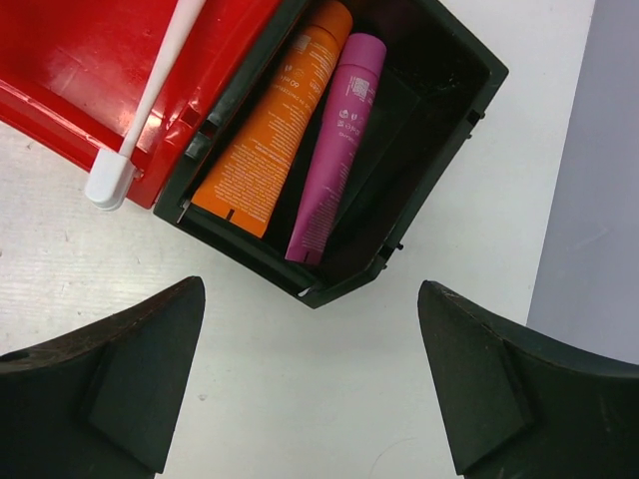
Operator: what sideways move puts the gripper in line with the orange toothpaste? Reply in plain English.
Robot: Measured sideways from the fingers, the position of the orange toothpaste is 1.6 in left.
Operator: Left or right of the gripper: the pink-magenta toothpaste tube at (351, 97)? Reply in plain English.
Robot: The pink-magenta toothpaste tube is positioned to the gripper's right.
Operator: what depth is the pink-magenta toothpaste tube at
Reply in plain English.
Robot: The picture puts the pink-magenta toothpaste tube at a depth of 9.5 in.
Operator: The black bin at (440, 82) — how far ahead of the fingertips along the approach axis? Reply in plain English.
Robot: Ignoring sideways offset, the black bin is ahead of the fingertips along the approach axis by 6.2 in.
